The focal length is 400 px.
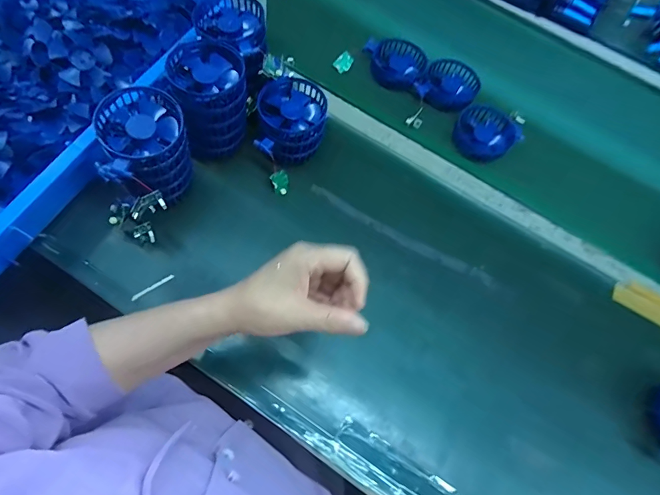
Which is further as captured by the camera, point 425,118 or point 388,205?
point 425,118

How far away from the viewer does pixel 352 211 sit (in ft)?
1.83

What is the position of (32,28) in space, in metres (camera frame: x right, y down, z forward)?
(-0.401, -0.295, 0.509)

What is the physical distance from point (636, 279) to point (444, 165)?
11.36 inches

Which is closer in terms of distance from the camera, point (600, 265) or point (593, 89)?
point (600, 265)

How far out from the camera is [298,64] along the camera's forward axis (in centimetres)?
62.1

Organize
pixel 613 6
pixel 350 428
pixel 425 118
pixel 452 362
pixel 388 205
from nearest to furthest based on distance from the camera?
pixel 350 428
pixel 452 362
pixel 388 205
pixel 425 118
pixel 613 6

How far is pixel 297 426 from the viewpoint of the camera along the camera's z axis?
43.6cm

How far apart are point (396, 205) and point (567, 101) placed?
0.37 meters

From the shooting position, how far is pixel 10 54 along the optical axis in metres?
0.53

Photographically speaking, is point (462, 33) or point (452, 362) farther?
point (462, 33)

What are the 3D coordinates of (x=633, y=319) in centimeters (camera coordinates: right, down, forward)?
(39.4, 9.4, 56.4)

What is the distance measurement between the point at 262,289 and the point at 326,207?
0.833 feet

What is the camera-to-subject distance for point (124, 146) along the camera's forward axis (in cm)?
41.2

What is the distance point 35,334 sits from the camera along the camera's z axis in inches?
13.23

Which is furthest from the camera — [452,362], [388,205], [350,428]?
[388,205]

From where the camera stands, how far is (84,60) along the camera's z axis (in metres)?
0.50

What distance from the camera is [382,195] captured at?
0.56m

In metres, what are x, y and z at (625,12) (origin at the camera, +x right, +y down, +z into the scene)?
(0.567, -0.455, 0.829)

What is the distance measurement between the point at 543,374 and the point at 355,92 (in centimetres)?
48.5

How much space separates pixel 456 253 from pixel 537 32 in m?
0.42

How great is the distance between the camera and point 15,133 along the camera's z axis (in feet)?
1.37

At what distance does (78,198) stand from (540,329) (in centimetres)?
62.5
